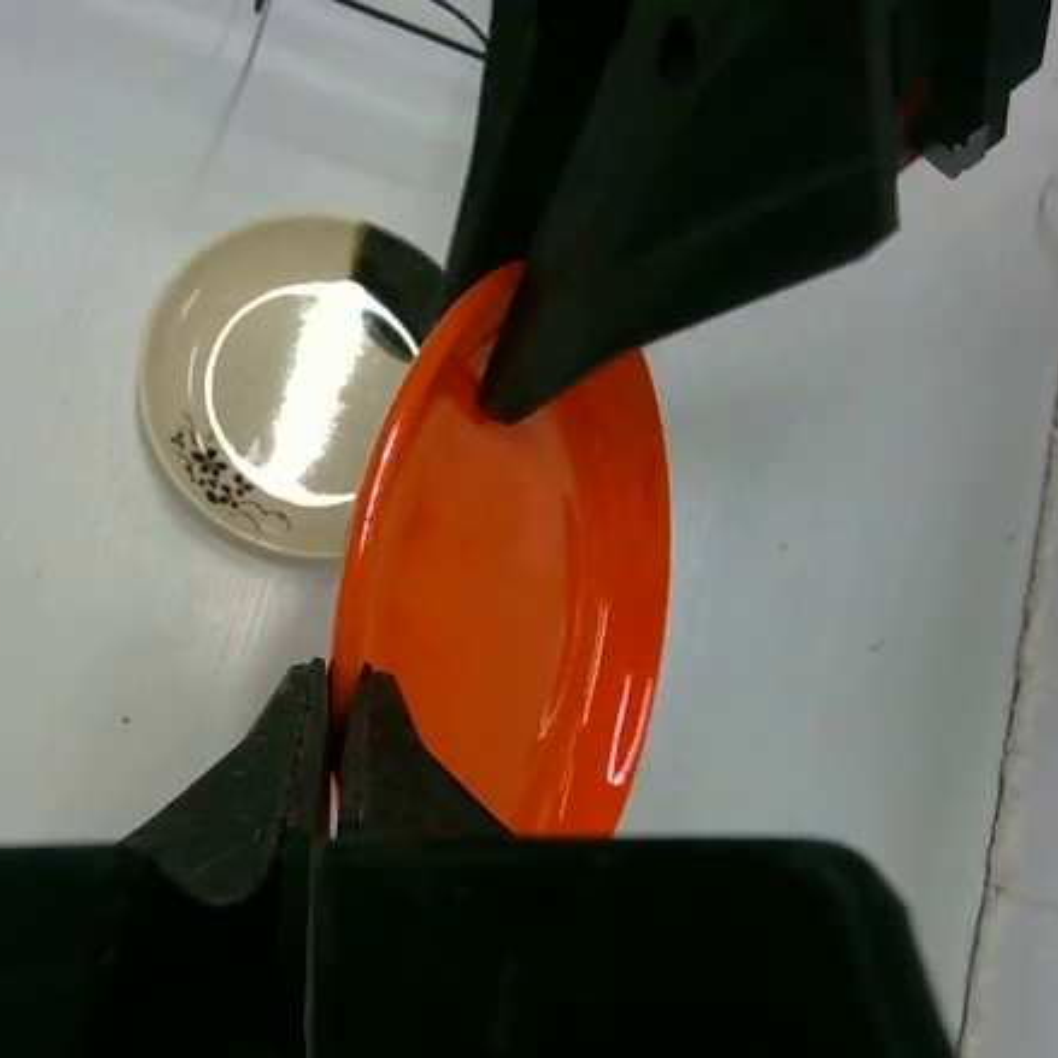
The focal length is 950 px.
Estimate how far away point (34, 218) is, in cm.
40.0
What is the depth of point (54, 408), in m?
0.391
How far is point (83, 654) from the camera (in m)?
0.382
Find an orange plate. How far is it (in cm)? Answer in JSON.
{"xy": [504, 584], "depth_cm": 21.0}
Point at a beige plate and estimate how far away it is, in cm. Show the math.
Position in the image: (273, 367)
Opposite edges: (214, 521), (327, 218)
Size in pixels = √((327 − 214)² + (521 − 218)²) = 323 px
Real size ≈ 14.4 cm
Distance = focal length × real size ÷ size in pixels = 950 × 14.4 ÷ 323 = 42.4 cm
